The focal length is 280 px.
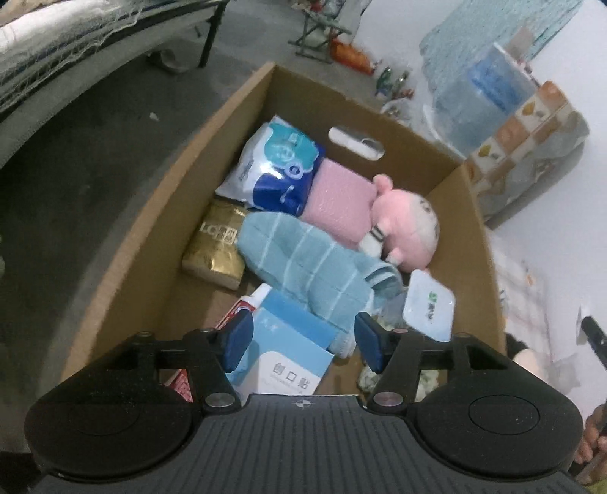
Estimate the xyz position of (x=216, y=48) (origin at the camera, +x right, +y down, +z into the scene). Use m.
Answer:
(-0.489, -1.110, 1.221)

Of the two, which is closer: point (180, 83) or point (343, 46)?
point (180, 83)

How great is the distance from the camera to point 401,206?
291mm

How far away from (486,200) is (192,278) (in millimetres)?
781

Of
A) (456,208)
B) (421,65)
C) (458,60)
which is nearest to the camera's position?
(456,208)

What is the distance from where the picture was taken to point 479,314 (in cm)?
22.9

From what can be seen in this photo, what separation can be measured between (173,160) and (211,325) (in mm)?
732

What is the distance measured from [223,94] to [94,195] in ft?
2.289

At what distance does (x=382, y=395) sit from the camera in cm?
6.3

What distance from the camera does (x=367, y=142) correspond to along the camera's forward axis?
34.6 centimetres

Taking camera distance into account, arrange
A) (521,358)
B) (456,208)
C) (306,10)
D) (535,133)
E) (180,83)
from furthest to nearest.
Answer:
(306,10), (180,83), (535,133), (456,208), (521,358)

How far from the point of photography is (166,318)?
0.703ft

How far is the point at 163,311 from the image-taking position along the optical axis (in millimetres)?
212

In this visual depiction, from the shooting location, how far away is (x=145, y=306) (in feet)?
0.523

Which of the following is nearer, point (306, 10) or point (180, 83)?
point (180, 83)

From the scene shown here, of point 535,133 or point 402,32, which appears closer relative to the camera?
point 535,133

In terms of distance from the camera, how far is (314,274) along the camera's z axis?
0.820 feet

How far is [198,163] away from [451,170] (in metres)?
0.323

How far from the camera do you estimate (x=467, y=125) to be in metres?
0.780

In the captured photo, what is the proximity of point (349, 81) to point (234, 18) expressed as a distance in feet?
3.433

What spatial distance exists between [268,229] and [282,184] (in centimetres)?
5.8

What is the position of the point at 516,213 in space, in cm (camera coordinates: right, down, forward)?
(66.0, -11.7, 70.6)

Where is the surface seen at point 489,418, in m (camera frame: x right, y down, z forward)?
(0.042, 0.038, 0.046)
